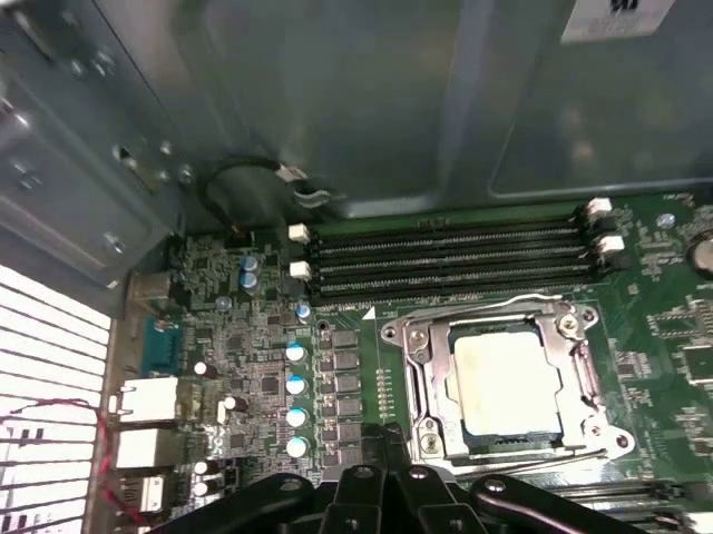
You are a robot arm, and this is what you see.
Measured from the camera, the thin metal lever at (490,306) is 21 cm away.
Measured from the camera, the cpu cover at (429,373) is 20 cm away.
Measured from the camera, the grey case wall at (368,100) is 16 cm away.
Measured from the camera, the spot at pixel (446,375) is 20 cm away.
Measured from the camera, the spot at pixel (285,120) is 17 cm away.
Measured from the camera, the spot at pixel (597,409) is 19 cm away.
